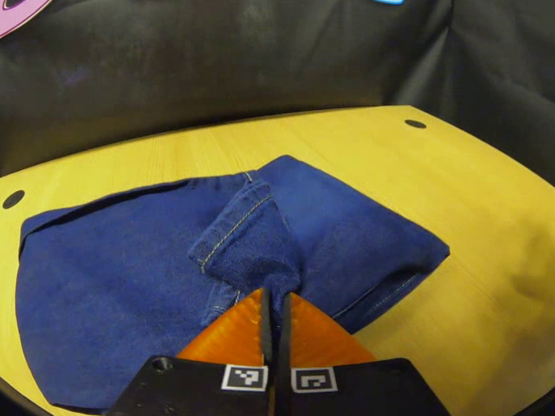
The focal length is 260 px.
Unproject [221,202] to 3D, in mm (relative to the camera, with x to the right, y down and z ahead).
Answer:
(-51, -5, 231)

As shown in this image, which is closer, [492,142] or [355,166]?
[355,166]

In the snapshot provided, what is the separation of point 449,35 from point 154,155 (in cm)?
87.5

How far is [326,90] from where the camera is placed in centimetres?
50.4

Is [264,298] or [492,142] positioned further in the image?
[492,142]

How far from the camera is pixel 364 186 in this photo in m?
0.314

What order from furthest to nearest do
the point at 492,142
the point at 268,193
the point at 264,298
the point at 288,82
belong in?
the point at 492,142 > the point at 288,82 > the point at 268,193 > the point at 264,298

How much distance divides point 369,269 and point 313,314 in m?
0.067

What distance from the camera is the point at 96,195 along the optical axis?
300 mm

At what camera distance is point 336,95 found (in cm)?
52.5

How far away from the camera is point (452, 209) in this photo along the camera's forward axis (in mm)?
277

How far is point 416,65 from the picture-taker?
0.533 meters

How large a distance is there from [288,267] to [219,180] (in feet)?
0.443

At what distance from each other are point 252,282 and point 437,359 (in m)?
0.156

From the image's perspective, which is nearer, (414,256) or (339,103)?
(414,256)

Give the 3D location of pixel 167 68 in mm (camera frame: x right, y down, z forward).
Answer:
(-191, -267, 353)

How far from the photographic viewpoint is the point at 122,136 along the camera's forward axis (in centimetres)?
42.0

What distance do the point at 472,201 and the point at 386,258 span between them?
0.232m

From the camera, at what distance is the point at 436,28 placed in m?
0.452

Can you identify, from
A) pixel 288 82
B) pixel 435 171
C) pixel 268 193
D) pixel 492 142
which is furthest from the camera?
pixel 492 142

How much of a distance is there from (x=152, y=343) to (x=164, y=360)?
0.065 m

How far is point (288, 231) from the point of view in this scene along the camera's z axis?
198mm

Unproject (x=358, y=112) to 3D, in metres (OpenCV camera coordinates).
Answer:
(0.189, -0.250, 0.544)
